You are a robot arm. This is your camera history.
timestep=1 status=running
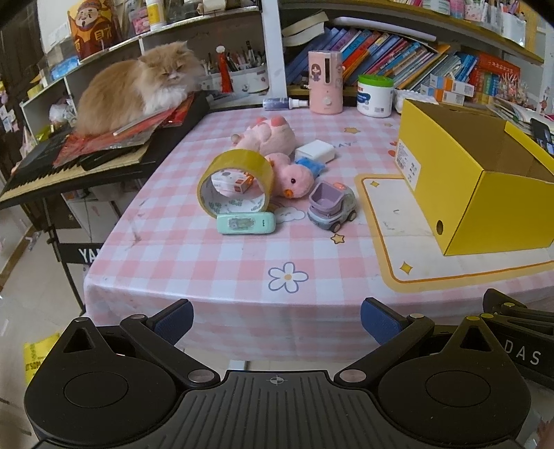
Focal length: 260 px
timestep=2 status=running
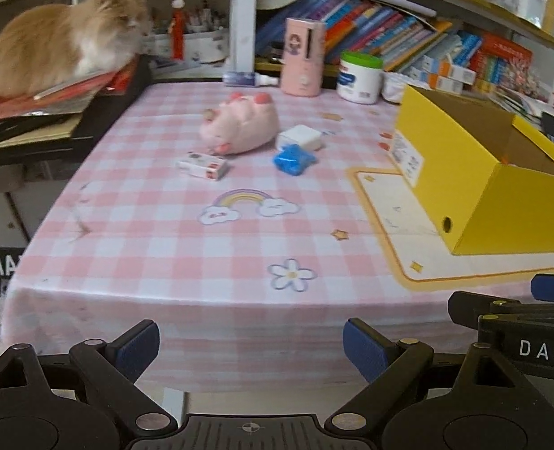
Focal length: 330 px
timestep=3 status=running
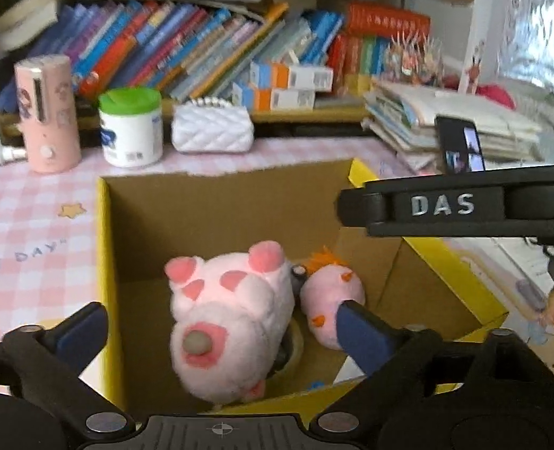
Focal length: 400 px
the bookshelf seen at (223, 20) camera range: 24 inches
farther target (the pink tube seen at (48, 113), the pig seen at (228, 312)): the pink tube
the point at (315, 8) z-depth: 28 inches
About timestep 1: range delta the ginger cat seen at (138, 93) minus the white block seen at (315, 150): 5 inches
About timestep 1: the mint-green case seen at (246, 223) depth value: 12 inches
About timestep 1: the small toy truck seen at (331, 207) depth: 11 inches
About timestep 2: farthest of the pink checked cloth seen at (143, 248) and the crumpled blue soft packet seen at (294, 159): the crumpled blue soft packet
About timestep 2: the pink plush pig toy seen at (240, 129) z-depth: 16 inches
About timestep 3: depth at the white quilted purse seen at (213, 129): 23 inches
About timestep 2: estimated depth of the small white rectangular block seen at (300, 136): 17 inches
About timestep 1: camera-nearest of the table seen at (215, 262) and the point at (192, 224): the table seen at (215, 262)
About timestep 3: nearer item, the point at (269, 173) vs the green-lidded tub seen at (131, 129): the point at (269, 173)
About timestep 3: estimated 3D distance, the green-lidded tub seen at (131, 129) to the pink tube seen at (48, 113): 5 inches
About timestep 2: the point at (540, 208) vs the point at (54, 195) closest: the point at (540, 208)
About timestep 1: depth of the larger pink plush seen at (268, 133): 14 inches
